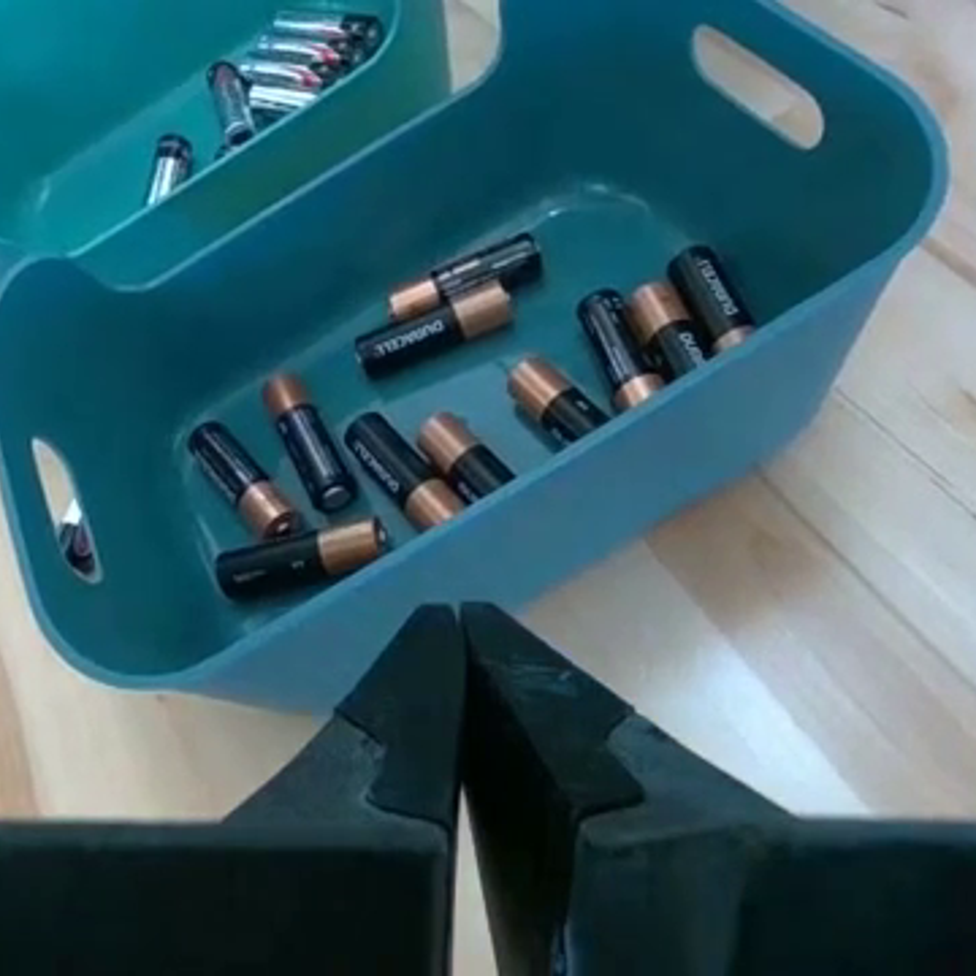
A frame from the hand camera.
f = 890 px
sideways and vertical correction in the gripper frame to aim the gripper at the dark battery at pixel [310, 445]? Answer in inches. left 1.0 in; down 0.9 in
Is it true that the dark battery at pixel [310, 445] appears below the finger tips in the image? no
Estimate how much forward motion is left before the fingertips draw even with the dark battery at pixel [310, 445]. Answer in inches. about 6.1 in
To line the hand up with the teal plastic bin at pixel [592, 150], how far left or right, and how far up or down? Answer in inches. right 2.4 in; up 2.4 in
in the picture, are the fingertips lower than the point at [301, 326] yes
